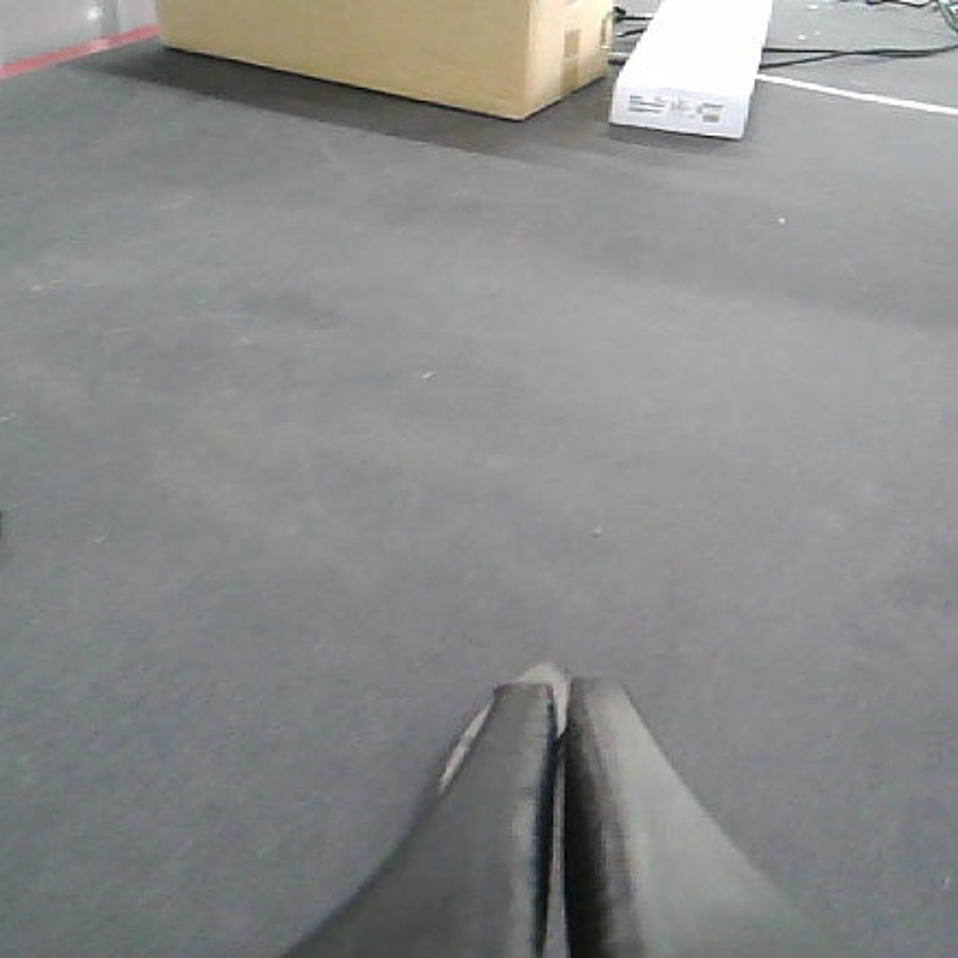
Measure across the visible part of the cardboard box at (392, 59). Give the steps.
Real size ≈ 42.3 cm
Edges: (230, 59), (606, 59)
Size in pixels = 606 - 230 = 376 px
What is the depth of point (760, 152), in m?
1.10
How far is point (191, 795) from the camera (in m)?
0.40
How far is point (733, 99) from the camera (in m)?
1.11
